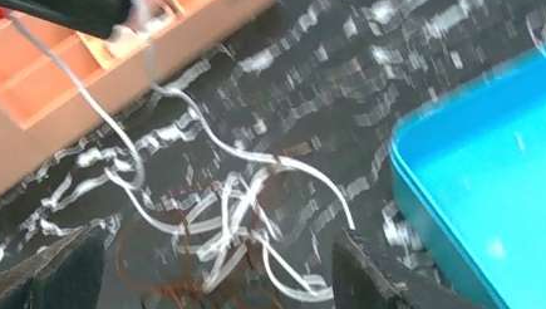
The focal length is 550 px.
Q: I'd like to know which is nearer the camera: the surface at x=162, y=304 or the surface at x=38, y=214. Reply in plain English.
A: Measured from the camera, the closer of the surface at x=162, y=304 and the surface at x=38, y=214 is the surface at x=162, y=304.
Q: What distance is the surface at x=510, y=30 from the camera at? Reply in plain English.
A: From the look of it, the surface at x=510, y=30 is 419 mm from the camera.
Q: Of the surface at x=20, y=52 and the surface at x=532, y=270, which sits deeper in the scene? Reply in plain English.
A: Of the surface at x=20, y=52 and the surface at x=532, y=270, the camera is farther from the surface at x=20, y=52.
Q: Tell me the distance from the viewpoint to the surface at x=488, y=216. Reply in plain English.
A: From the look of it, the surface at x=488, y=216 is 340 mm from the camera.
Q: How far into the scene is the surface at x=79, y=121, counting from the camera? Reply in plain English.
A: From the look of it, the surface at x=79, y=121 is 448 mm from the camera.
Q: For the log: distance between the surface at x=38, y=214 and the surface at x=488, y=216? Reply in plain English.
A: The Euclidean distance from the surface at x=38, y=214 to the surface at x=488, y=216 measures 331 mm.
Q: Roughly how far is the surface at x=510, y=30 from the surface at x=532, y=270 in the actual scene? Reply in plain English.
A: The surface at x=510, y=30 and the surface at x=532, y=270 sit about 191 mm from each other.
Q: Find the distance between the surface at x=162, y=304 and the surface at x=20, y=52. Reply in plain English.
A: The straight-line distance between the surface at x=162, y=304 and the surface at x=20, y=52 is 243 mm.
